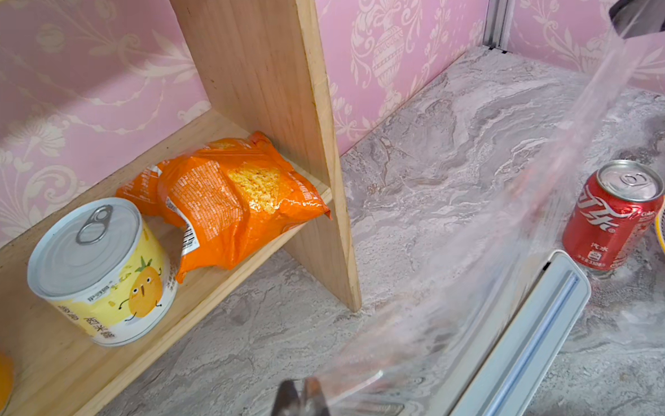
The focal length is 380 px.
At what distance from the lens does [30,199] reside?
1.180 feet

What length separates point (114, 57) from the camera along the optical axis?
353mm

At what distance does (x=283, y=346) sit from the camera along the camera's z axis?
0.472 meters

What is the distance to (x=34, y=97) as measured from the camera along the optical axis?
1.055ft

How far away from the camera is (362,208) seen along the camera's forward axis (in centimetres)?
59.0

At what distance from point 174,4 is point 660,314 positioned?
1.913 feet

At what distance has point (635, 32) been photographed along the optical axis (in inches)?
7.46

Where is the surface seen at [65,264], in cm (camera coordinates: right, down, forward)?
(-16.9, 3.3, 22.9)

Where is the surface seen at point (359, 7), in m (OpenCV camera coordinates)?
(0.038, -0.280, 0.551)

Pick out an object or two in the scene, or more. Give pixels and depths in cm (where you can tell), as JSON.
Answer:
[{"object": "plastic wrap", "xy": [525, 224]}, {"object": "yellow tin", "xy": [100, 271], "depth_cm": 22.4}]

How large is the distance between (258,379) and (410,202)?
12.25 inches

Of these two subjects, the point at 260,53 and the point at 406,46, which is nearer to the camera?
the point at 260,53

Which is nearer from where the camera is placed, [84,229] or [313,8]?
[313,8]

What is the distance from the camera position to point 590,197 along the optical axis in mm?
427

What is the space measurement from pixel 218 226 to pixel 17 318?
184mm

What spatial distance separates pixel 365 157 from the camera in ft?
2.166

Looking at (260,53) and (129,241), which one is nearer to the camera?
(129,241)

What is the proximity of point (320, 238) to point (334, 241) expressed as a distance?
0.034m
